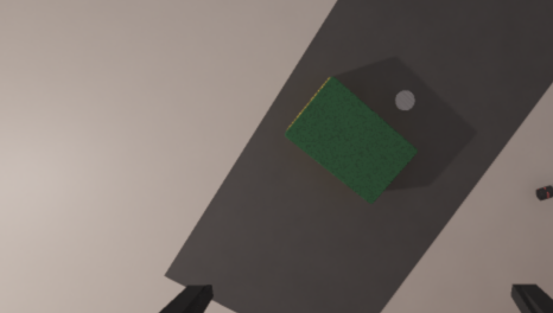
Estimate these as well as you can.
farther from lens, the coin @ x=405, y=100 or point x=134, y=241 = Point x=134, y=241
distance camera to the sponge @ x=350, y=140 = 14.6 in
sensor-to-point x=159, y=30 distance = 16.2 in
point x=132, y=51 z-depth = 16.4 in
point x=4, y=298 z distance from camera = 19.0 in
